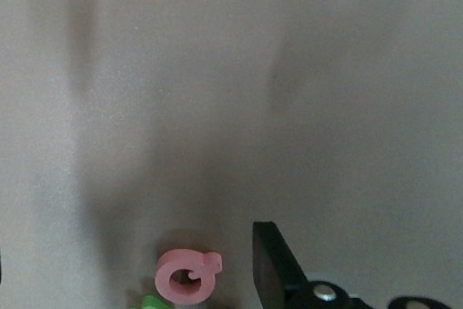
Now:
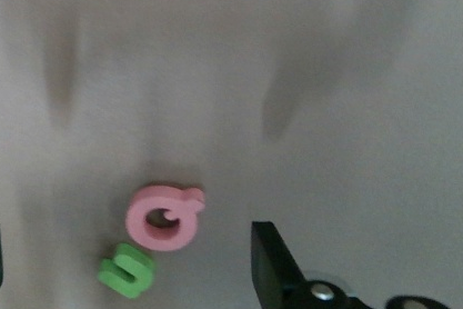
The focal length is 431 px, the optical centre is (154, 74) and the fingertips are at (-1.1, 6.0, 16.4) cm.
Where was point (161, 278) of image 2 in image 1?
out of view
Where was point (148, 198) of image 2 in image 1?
[174, 260]
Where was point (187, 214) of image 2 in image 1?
[207, 274]
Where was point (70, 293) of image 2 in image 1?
out of view
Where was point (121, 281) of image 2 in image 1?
out of view
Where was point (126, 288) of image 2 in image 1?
out of view
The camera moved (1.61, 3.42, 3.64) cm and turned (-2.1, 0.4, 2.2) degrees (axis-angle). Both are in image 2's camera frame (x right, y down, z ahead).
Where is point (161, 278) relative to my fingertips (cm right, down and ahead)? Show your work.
Match in image 1: out of view, so can't triangulate
Depth ~ 22.9 cm
Right of the camera = (x - centre x) * depth / focal length = (161 - 154) * 22.9 / 431 = 0.4 cm
Down from the camera = (y - centre y) * depth / focal length = (278 - 74) * 22.9 / 431 = 10.8 cm
From the fingertips = (right, down, depth) - fingertips = (0.4, 10.8, 22.9) - (-1.1, 6.0, 16.4) = (1.5, 4.8, 6.5) cm
Between the fingers? no
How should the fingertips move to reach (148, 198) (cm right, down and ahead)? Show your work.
Match in image 1: (174, 260)
Lens distortion: small
Corrected for the turn = (174, 260) rotated by (2.1, -0.4, -2.2) degrees = (177, 241)
Shift in y = 241 - 198 = 43 px
Pixels from centre = 241 - 74 = 167 px
Depth = (focal length * move down - pixels from centre * move ahead) / shift = (431 * 3.42 - 167 * 3.64) / 43 = (1474.02 - 607.88) / 43 = 866.14 / 43 = 20.1 cm
Right of the camera = (x - centre x) * depth / focal length = (148 - 154) * 20.1 / 431 = -0.3 cm
Down from the camera = (y - centre y) * depth / focal length = (198 - 74) * 20.1 / 431 = 5.8 cm
From the fingertips = (right, down, depth) - fingertips = (-0.3, 5.8, 20.1) - (-1.1, 6.0, 16.4) = (0.8, -0.2, 3.7) cm
Between the fingers? no
